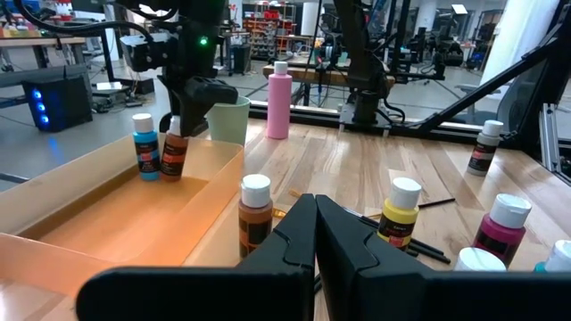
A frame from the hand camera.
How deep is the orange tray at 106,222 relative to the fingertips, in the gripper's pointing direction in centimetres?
20.6 centimetres.

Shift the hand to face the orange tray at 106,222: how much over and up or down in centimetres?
23.1 centimetres to the left, 13.2 centimetres down.

